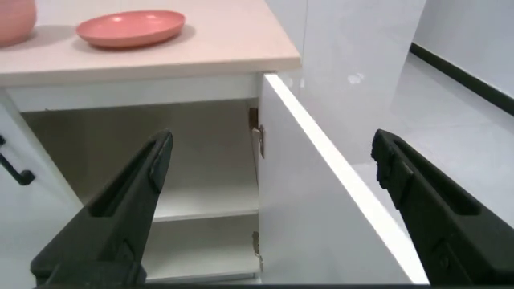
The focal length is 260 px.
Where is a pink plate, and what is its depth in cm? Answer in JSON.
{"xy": [134, 28], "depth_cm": 45.4}
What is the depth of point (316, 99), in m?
1.08
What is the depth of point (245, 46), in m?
0.36
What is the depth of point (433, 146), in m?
1.21
